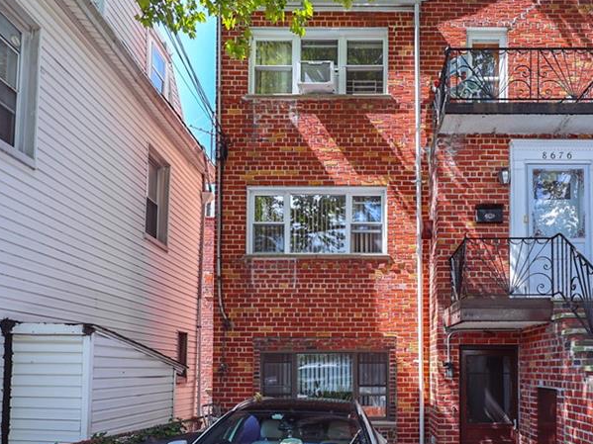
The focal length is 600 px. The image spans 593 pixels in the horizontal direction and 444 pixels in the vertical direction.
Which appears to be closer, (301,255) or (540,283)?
(540,283)

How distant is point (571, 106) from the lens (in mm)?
8291

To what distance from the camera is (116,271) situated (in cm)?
961

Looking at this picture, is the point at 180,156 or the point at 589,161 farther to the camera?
the point at 180,156

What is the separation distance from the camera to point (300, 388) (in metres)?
9.86

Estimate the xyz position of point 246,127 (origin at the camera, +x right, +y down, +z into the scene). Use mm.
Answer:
(-841, -1626, 10738)

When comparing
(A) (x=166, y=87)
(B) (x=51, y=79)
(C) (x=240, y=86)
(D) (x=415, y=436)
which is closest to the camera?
(B) (x=51, y=79)

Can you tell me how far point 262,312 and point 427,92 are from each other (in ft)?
15.5

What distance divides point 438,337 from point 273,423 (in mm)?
4463

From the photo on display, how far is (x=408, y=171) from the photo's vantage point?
33.6 feet

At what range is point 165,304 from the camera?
1204 centimetres

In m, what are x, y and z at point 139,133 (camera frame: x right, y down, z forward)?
(-2.67, -1.49, 10.89)

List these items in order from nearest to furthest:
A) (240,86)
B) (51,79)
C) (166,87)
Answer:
(51,79) < (240,86) < (166,87)

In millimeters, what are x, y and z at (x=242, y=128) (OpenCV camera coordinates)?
(-909, -1607, 10737)

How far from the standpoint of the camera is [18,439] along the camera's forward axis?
6483mm

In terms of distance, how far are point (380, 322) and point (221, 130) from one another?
4301mm

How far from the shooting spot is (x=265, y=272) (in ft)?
33.7

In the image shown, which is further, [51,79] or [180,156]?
[180,156]

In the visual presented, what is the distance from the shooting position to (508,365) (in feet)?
28.9

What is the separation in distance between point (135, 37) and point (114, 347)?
6.07m

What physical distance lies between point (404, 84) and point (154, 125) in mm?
4698

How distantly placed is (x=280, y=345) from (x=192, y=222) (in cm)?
508

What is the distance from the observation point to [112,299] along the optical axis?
9.38 metres
